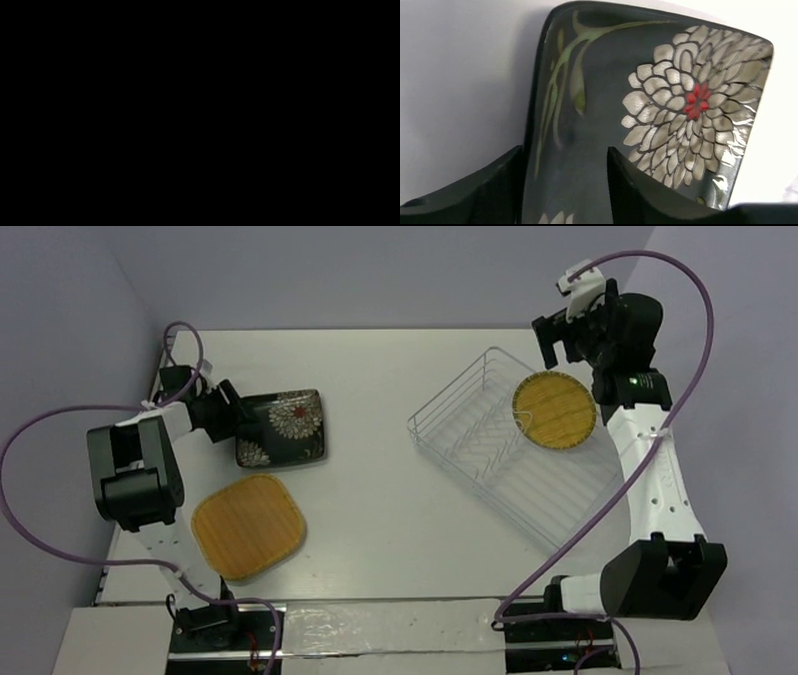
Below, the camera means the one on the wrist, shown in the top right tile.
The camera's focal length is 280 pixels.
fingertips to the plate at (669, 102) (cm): 8.4
